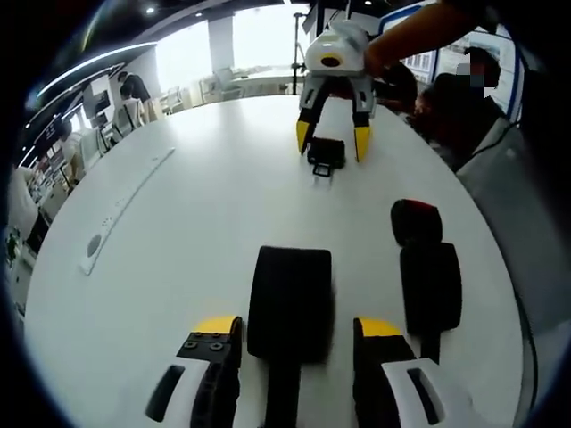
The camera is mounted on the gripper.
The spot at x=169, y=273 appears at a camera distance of 15.4 centimeters.
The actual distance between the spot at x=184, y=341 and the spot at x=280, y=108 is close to 55.7 centimeters.
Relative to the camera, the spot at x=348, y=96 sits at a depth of 23.5 centimeters.
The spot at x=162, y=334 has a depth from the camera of 11.6 centimeters.
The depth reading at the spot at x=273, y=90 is 184.2 centimeters.
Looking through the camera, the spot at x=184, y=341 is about 11.6 centimeters away.
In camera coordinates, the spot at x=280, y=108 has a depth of 45.9 centimeters.
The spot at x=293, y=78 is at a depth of 133.1 centimeters.
